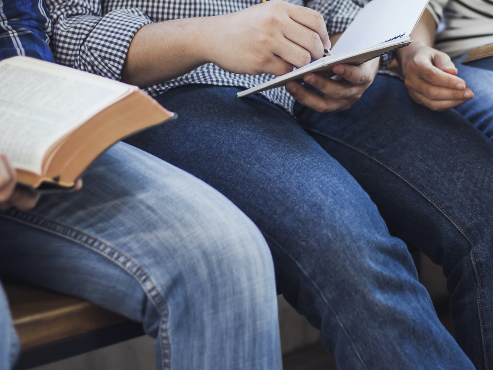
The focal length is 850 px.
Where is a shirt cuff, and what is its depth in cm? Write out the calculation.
Pixel: (110, 42)
Edges: (88, 72), (137, 8)
Size in the image = √((137 − 88)² + (72 − 8)²) = 81 px
Actual size ≈ 8.9 cm
Distance = focal length × actual size ÷ size in the image = 850 × 8.9 ÷ 81 = 93.4 cm
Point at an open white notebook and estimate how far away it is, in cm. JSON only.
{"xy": [374, 27], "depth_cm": 92.7}
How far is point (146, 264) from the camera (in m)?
0.750
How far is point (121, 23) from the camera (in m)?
0.960
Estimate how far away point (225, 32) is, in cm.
89.8
